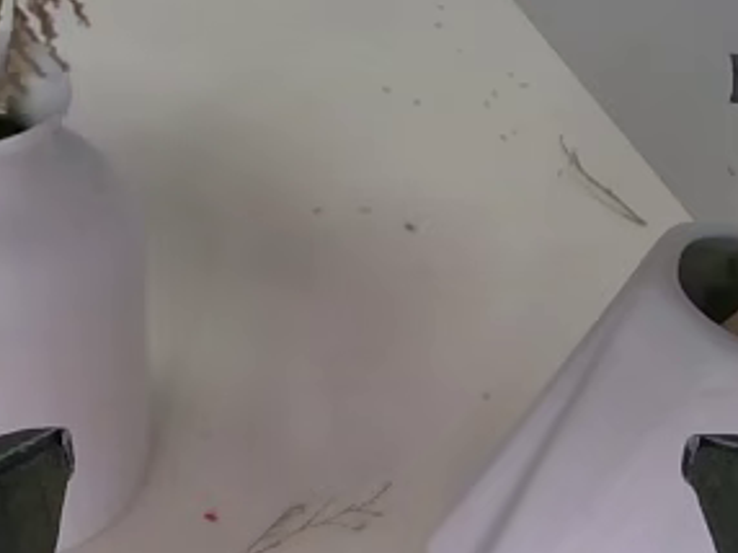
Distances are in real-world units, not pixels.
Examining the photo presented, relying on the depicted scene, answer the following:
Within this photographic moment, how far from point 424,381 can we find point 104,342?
148 mm

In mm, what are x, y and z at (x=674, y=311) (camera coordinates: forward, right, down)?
(203, 59, 7)

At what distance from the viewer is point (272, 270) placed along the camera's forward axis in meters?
0.390

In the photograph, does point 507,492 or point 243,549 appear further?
point 243,549

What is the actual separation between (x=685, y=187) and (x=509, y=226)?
0.094 metres

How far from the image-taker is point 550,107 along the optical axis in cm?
50.2

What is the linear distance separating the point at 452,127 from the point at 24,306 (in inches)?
11.29

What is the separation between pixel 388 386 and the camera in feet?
1.183

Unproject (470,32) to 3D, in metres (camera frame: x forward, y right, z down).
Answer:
(0.536, 0.051, -0.123)

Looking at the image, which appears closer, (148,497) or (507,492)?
(507,492)

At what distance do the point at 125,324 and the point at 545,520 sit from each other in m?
0.111

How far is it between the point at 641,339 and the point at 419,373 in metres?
0.166

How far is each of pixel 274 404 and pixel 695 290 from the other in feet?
0.551

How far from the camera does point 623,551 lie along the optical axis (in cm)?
22.3

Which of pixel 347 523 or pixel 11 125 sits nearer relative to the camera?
pixel 11 125

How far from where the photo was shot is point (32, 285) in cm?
22.2

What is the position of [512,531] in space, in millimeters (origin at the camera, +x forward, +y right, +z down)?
(242, 34, 60)

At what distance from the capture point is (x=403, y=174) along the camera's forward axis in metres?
0.445

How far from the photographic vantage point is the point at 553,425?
0.230 meters

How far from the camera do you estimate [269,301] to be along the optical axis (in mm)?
379

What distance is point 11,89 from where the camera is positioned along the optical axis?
0.747 feet
